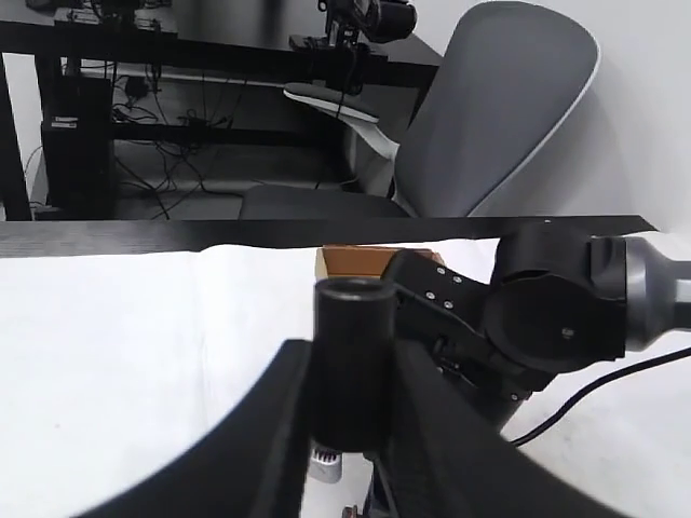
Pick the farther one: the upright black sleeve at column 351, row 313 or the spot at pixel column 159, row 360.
The spot at pixel column 159, row 360 is further.
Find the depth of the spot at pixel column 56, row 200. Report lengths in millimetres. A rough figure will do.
The spot at pixel column 56, row 200 sits about 1586mm away.
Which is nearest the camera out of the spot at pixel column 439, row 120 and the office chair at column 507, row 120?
Should be the office chair at column 507, row 120.
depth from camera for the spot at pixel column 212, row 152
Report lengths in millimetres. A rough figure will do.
The camera is 2185mm from the spot at pixel column 212, row 152.
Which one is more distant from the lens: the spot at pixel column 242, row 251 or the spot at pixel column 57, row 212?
The spot at pixel column 57, row 212 lies farther out.
